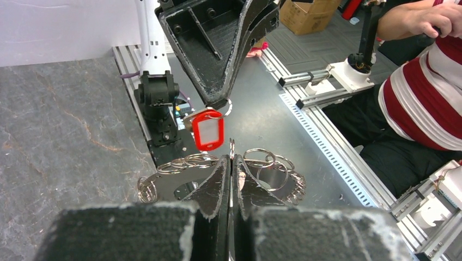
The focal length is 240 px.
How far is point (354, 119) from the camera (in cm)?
93.6
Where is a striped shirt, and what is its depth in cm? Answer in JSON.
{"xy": [420, 91], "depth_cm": 75.8}
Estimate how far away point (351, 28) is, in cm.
343.0
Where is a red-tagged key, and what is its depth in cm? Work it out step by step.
Position in the image: (207, 126)
Opposite edges: (194, 133), (223, 127)
Span in pixels = √((223 − 194)² + (133 − 127)²) = 30 px
Real span ≈ 2.1 cm
Depth = focal length × real span / span in pixels = 240 × 2.1 / 30 = 16.8 cm
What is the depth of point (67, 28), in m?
0.648
